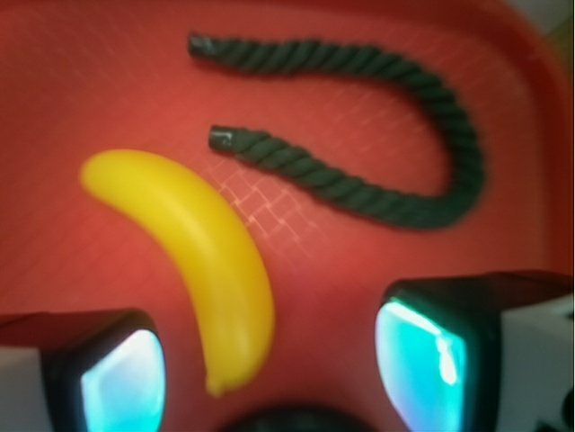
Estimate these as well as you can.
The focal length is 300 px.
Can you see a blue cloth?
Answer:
No
